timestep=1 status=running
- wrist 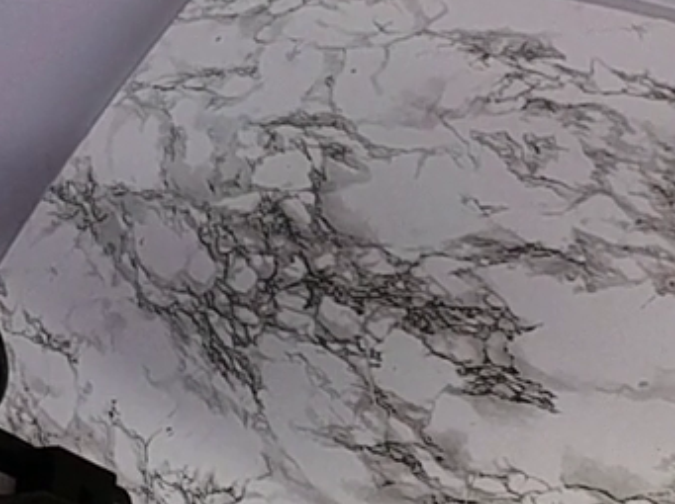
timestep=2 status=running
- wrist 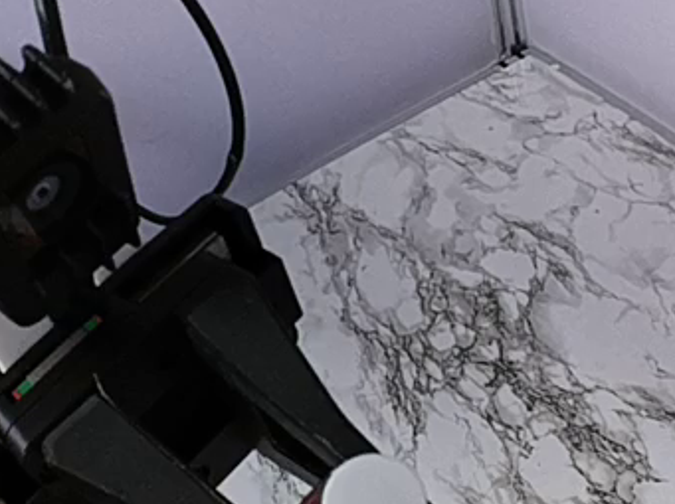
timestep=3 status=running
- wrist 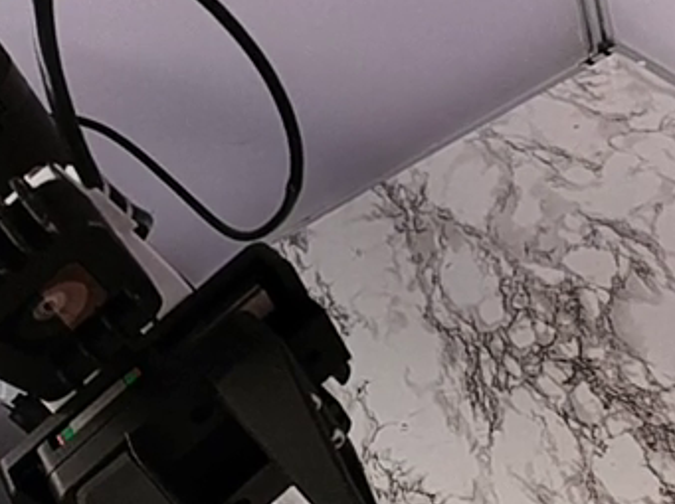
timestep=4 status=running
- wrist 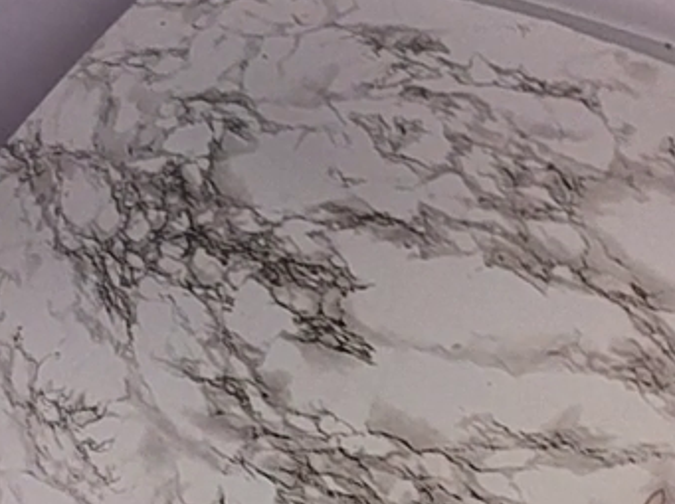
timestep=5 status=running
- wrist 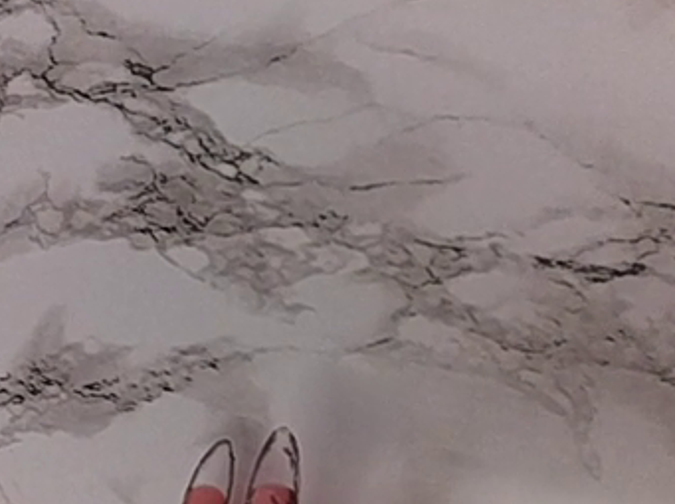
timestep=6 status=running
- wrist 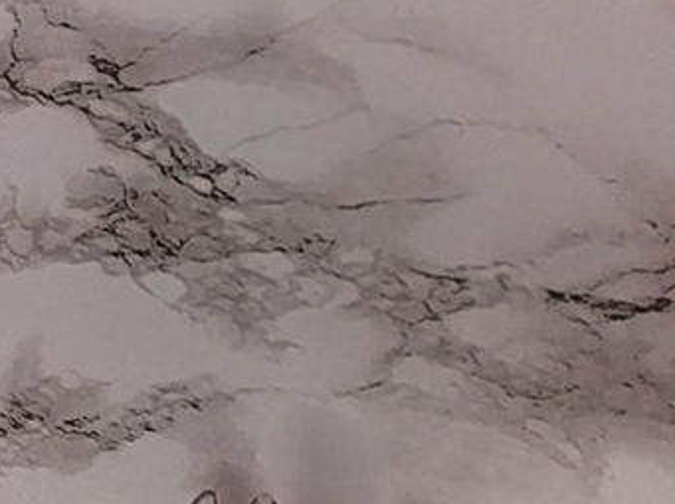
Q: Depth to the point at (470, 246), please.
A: About 6.4 inches.
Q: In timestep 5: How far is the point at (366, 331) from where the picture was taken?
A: Looks like 7.1 inches.
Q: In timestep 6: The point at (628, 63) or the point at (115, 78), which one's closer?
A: That would be the point at (628, 63).
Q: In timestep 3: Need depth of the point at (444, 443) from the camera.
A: About 21.2 inches from the camera.
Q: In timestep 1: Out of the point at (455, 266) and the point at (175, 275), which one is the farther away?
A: The more distant is the point at (175, 275).
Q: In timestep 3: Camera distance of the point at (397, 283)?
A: Approximately 26.8 inches.
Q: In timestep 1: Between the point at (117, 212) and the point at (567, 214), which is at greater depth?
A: The point at (117, 212).
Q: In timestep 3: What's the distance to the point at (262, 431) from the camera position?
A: The depth is 6.2 inches.
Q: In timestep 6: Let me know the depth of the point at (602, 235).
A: Its depth is about 6.1 inches.
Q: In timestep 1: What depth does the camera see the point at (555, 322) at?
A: Around 16.5 inches.
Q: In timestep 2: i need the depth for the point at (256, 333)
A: I'd estimate 6.2 inches.
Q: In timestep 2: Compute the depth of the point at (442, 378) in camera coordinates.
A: Maybe 22.3 inches.
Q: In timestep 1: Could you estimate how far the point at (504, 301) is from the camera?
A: About 17.3 inches.
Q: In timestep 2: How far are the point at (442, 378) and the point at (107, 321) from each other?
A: Somewhere around 17.2 inches.
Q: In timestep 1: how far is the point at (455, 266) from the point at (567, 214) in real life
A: That's roughly 3.3 inches.
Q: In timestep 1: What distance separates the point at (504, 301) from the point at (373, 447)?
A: The distance is about 5.0 inches.
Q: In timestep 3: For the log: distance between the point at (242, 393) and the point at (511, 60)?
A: The distance is about 30.8 inches.
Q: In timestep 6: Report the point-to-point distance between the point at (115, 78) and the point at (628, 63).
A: The distance is about 5.7 inches.
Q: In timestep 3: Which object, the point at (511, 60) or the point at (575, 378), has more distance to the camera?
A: The farther one is the point at (511, 60).
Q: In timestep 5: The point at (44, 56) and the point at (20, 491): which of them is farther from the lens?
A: The point at (44, 56) is further away.
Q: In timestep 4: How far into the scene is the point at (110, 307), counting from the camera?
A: 21.5 inches, roughly.
